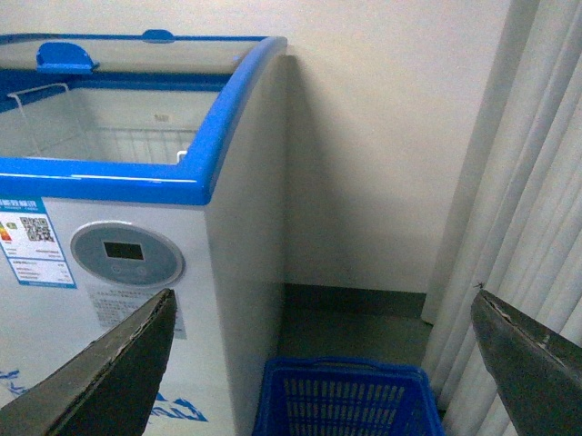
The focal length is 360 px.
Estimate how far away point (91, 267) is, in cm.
38.1
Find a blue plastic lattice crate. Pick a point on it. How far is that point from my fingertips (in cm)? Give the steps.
Where the fingertips would meet: at (319, 303), depth ≈ 10.0 cm
Blue plastic lattice crate: at (346, 401), depth ≈ 83.5 cm
Ahead = object depth - fingertip depth = 83.5 - 10.0 = 73.5 cm
Right of the fingertips ≈ 11.9 cm
Down from the fingertips ≈ 39.2 cm
Total distance = √(ahead² + right² + down²) = √(73.5² + 11.9² + 39.2²) = 84.1 cm
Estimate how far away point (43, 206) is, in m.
0.345
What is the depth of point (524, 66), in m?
0.590
